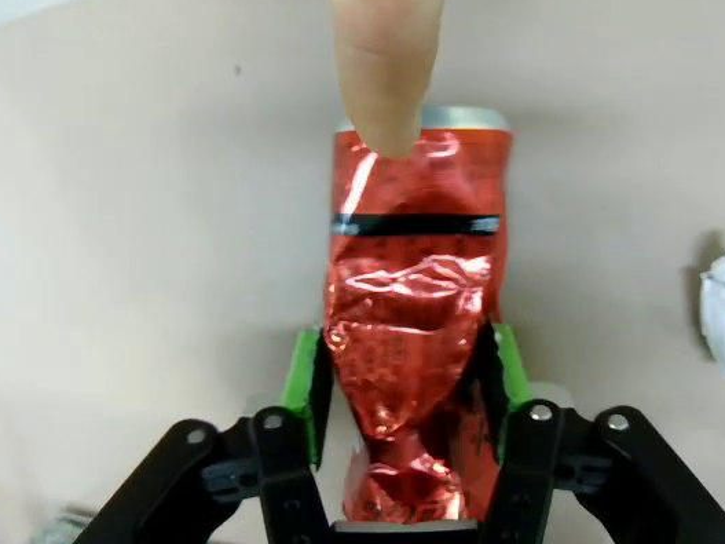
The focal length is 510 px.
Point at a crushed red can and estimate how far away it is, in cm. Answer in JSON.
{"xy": [417, 227], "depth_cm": 13.2}
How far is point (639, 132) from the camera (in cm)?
15.5
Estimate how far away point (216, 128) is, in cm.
17.6
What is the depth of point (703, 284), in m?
0.146
